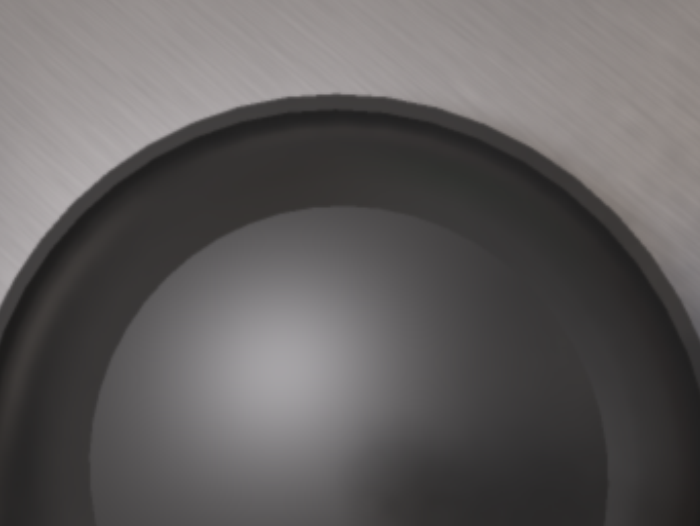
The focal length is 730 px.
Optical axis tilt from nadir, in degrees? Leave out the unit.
12
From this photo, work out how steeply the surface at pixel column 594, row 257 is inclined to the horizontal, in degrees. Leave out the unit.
37
